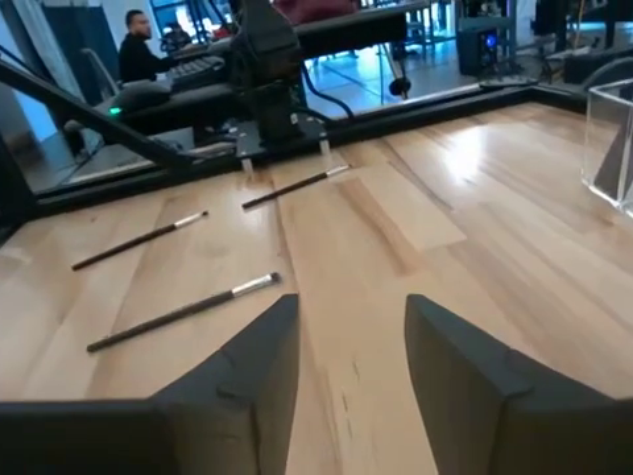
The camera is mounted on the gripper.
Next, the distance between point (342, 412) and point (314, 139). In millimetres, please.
417 mm
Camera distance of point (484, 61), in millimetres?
3855 mm
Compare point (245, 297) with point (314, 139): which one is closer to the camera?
Point (245, 297)
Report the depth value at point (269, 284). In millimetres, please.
322 mm
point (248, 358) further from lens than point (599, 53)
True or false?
False
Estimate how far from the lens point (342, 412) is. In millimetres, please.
211 mm
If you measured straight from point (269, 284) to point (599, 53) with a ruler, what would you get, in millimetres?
4057 mm
